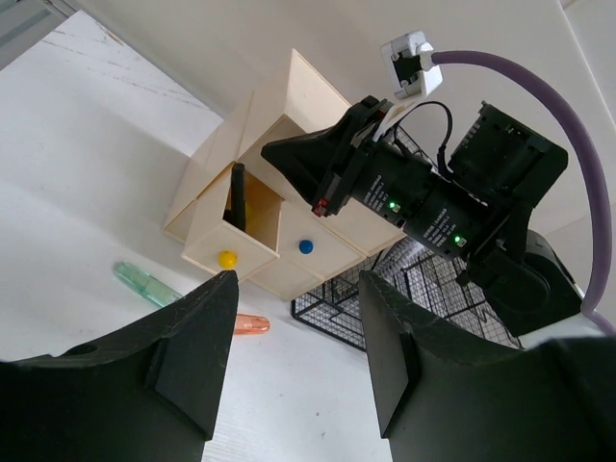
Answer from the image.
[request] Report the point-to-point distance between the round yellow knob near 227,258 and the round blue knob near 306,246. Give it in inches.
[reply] Approx. 5.4 inches
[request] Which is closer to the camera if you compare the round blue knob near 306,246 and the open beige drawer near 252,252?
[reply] The open beige drawer
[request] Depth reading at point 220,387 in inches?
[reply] Approx. 4.8 inches
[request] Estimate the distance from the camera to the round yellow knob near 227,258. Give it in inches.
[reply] Approx. 15.2 inches
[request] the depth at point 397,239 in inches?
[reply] Approx. 19.5 inches
